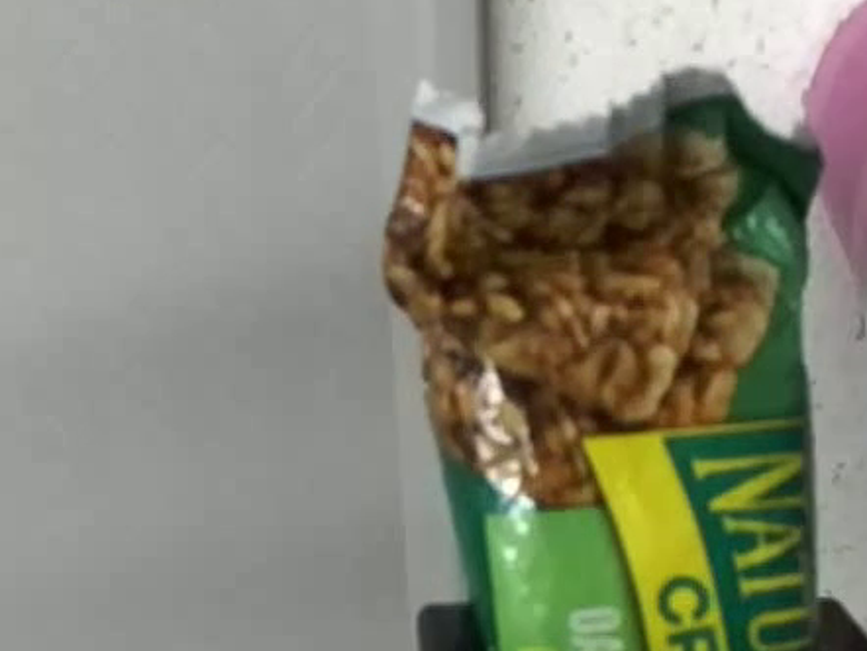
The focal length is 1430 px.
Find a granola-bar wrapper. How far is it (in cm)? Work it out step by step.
Location: (591, 240)
Edge pixels: (460, 543), (813, 539)
Size in the image = √((813 - 460)² + (543 - 539)²) = 353 px
Real size ≈ 3.6 cm
Distance = focal length · real size / size in the image = 1430 · 3.6 / 353 = 14.6 cm
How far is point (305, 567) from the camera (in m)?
0.34
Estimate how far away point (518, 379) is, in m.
0.14
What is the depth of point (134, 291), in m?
0.31
